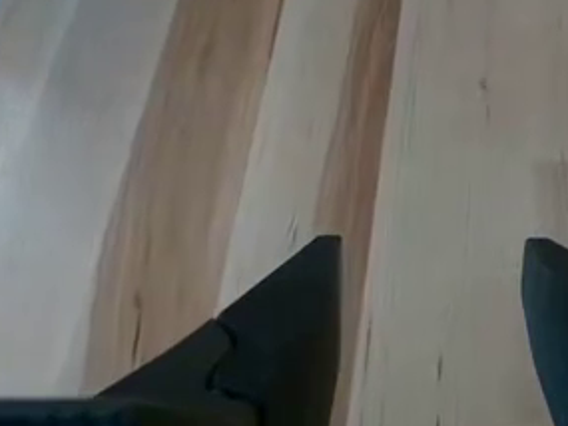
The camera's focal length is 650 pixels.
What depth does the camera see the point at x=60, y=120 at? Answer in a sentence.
It's 24.4 cm away.
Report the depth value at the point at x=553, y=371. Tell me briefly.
8.7 cm or so.
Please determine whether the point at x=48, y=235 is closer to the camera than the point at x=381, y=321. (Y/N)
N.
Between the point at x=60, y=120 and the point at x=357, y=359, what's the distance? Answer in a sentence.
My estimate is 14.0 cm.
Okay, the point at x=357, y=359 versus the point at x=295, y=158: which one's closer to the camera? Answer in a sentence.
The nearer one is the point at x=357, y=359.
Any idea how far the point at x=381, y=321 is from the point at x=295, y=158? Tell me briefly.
6.1 cm or so.
